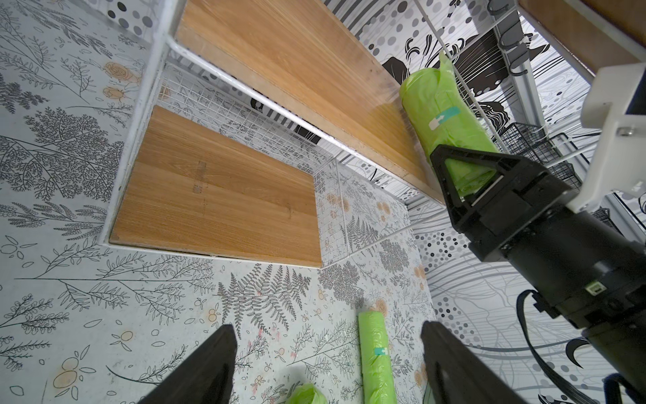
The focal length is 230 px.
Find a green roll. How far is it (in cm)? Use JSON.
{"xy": [373, 335], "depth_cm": 40.8}
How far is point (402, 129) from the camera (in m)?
0.249
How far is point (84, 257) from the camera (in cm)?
22.1
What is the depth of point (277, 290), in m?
0.348
